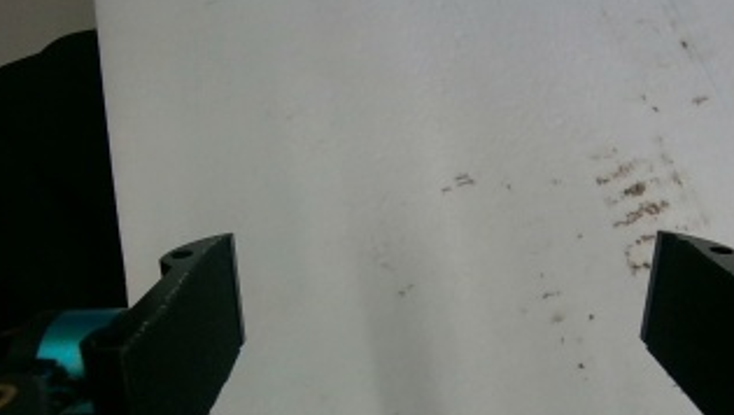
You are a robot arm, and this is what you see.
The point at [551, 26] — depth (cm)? 25.3 centimeters
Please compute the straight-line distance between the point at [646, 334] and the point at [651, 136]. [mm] 163 millimeters
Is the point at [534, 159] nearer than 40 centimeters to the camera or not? yes
